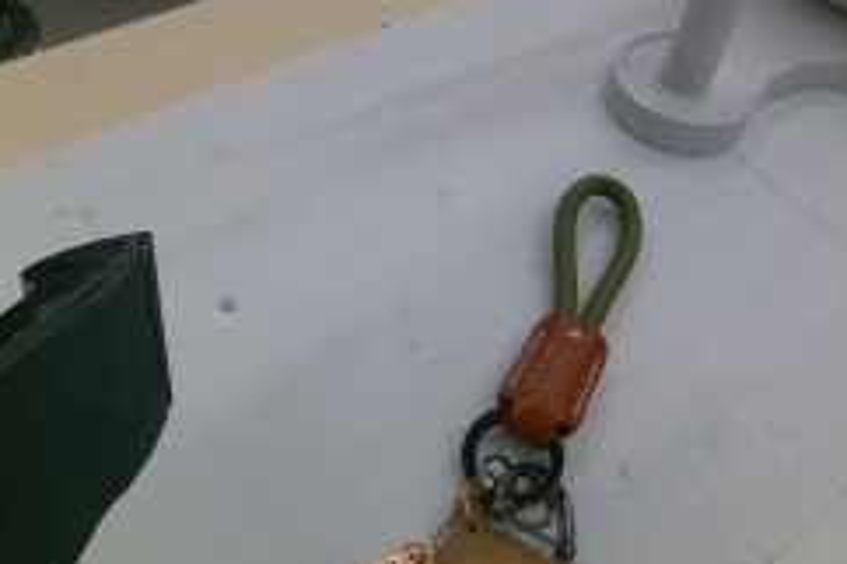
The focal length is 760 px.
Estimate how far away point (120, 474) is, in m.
0.077
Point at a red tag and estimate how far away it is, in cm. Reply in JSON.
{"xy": [551, 380], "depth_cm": 21.2}
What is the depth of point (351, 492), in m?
0.201
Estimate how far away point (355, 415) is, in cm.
21.5
